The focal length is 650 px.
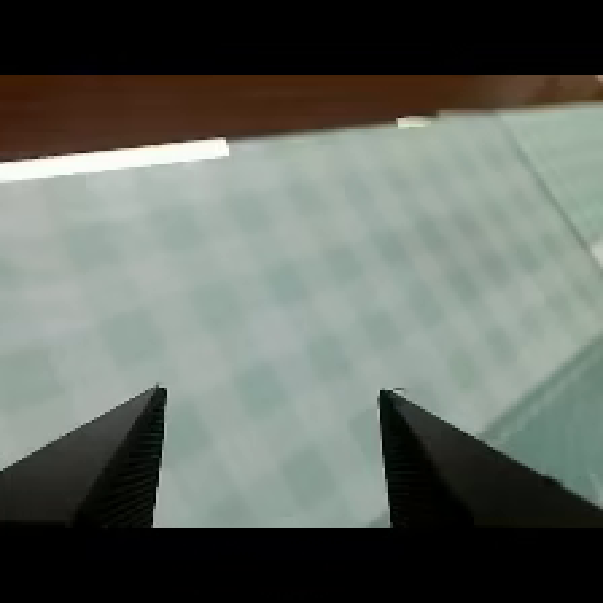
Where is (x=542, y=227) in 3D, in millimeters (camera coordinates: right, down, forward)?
(356, -115, 881)

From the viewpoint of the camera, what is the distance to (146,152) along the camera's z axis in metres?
0.539

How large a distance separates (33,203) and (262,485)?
25.8cm

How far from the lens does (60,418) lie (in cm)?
40.2

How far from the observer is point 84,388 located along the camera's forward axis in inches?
16.47

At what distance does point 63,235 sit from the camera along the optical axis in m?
0.458

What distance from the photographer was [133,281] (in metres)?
0.474

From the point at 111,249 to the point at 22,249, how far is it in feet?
0.209

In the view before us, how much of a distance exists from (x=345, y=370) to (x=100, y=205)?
24.0cm

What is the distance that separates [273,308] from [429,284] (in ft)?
0.699

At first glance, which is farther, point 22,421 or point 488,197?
point 488,197

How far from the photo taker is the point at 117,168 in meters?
0.513

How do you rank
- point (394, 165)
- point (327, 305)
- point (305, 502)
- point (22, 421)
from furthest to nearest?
point (394, 165)
point (327, 305)
point (305, 502)
point (22, 421)

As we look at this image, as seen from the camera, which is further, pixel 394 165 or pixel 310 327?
pixel 394 165

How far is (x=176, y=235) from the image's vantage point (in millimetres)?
515

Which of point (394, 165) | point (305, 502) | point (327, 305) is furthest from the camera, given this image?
point (394, 165)

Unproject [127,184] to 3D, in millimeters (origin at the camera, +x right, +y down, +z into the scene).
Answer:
(-121, -101, 512)

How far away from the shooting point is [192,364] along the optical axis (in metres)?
0.471

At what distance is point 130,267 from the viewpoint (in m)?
0.478

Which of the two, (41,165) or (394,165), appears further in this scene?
(394,165)

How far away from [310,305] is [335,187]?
15.9 cm

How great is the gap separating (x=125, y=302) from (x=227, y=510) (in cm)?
16.1

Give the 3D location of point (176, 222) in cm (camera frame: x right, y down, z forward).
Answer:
(-8.4, -7.2, 52.2)
